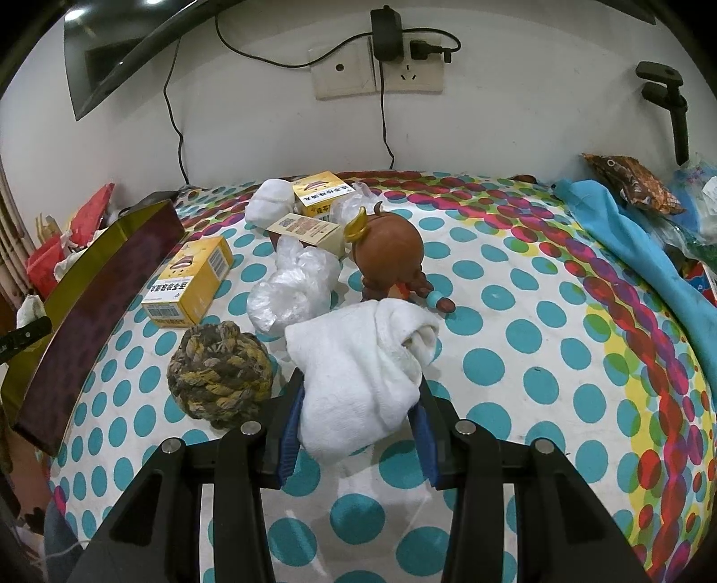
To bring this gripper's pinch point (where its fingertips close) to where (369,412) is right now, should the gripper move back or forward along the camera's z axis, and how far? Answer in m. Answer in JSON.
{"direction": "back", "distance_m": 0.039}

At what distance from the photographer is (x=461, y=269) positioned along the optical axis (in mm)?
196

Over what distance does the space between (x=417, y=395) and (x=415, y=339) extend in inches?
0.86

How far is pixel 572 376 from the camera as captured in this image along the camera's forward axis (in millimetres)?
121

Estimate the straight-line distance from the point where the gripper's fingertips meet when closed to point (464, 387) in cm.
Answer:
5.6

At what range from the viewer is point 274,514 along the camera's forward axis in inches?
3.83

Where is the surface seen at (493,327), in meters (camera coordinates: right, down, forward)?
(0.084, 0.014, 0.157)

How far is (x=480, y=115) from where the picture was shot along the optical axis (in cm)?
26.9

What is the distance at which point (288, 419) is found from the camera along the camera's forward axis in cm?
8.2

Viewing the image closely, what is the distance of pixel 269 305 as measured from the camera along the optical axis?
14.6cm

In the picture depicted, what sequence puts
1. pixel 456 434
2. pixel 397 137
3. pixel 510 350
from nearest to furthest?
pixel 456 434 → pixel 510 350 → pixel 397 137

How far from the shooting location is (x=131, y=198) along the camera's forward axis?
49.3cm

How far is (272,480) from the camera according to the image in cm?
6.2

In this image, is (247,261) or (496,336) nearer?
(496,336)

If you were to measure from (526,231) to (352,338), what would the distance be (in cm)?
22.2

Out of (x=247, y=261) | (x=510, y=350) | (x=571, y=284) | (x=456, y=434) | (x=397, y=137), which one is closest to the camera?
(x=456, y=434)

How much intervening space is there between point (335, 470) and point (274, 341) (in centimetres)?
9.1

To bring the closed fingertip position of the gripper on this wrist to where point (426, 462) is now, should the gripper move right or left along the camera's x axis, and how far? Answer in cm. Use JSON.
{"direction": "right", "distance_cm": 2.0}

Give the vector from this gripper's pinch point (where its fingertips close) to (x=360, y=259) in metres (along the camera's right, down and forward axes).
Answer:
(0.000, -0.061, 0.022)

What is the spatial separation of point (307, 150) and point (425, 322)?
36.8 cm

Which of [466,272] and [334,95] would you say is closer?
[466,272]

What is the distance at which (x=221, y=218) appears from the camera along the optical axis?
0.328 metres

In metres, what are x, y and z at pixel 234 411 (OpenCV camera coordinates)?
(-0.055, 0.047, 0.108)

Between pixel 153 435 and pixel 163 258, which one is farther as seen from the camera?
pixel 163 258

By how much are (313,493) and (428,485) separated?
5.3 cm

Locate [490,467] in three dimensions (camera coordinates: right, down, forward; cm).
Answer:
(3.5, 4.3, 5.8)

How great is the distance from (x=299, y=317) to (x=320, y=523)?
0.357 feet
